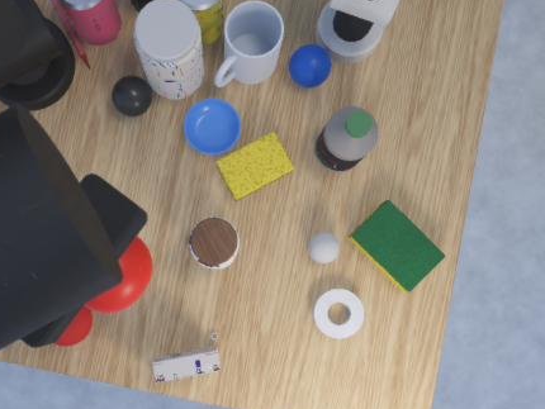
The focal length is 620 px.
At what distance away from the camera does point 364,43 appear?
895mm

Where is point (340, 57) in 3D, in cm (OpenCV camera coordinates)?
(9.2, -20.5, 90.3)

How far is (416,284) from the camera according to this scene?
2.818 ft

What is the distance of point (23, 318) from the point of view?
0.271 meters

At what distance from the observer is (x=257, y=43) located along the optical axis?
91.5cm

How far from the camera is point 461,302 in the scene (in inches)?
67.27

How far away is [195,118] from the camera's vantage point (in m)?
0.890

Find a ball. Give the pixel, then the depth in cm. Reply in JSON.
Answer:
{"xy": [132, 96], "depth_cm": 83.8}

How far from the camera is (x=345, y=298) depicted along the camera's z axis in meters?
0.859

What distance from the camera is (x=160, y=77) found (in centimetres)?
80.8

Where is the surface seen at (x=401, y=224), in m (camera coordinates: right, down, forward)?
(0.174, 0.029, 0.869)

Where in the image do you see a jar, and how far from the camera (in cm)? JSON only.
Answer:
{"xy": [214, 243], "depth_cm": 75.9}
